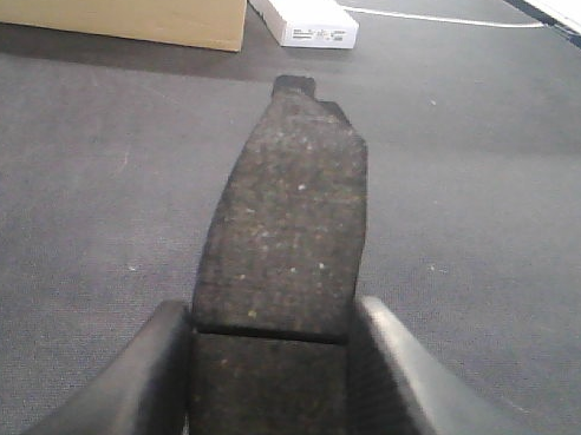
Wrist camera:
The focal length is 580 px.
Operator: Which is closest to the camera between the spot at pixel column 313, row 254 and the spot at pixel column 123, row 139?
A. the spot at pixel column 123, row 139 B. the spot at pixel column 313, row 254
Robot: B.
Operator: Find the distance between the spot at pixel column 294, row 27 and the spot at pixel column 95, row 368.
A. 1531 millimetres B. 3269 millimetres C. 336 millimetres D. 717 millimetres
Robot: D.
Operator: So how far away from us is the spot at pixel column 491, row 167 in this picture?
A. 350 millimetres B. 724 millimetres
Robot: B.
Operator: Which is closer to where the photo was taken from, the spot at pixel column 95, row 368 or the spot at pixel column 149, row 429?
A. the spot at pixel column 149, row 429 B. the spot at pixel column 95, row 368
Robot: A.
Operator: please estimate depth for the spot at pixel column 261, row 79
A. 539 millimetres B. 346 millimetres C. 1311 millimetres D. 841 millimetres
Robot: D.
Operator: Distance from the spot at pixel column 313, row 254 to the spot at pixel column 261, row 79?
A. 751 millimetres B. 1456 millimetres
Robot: A.
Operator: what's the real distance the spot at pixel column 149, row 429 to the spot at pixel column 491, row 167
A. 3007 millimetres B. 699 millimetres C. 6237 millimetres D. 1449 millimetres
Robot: B.
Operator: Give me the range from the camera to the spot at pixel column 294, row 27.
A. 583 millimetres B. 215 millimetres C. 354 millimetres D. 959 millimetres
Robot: D.
